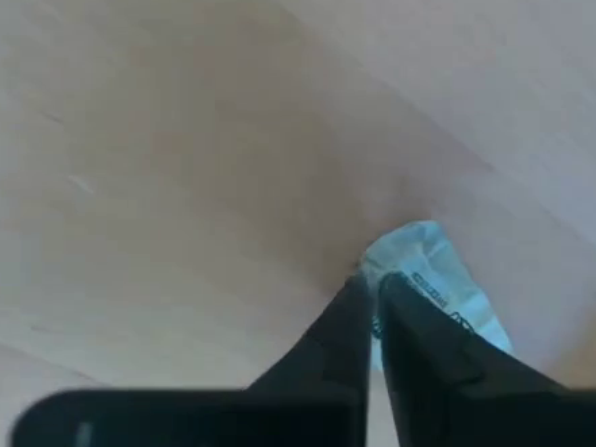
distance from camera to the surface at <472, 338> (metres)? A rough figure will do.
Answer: 0.07 m
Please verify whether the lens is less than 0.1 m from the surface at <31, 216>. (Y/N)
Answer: Y
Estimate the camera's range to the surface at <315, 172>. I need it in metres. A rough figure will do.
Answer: 0.08 m
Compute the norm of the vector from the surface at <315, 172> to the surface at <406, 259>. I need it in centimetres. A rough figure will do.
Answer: 3 cm
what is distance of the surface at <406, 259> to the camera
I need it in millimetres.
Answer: 92 mm
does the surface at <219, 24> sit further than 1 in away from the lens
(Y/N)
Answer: Y
